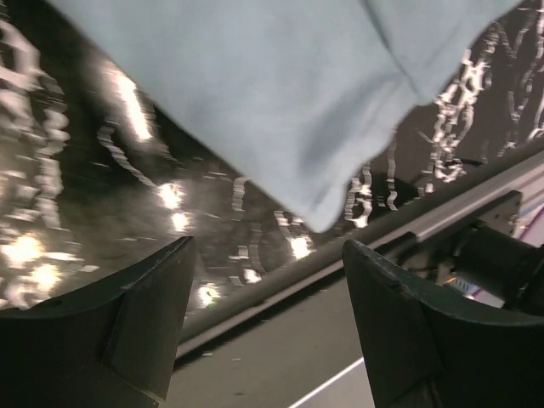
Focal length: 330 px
### Does the surface at (145, 164) lie farther from the camera than the surface at (359, 214)? Return a boolean.
false

### If you measured from the camera, how much farther would the surface at (309, 114) be than the surface at (42, 96)? (Unit: m) Round it. Digits only.
0.07

### At what distance from the camera does the surface at (456, 396) appear? (Unit: m) Round it. Digits only.
0.07

### Taking the surface at (53, 92) as the reference, how far behind it is the surface at (432, 172) in depth? (Unit: m) Round it. Digits only.
0.16

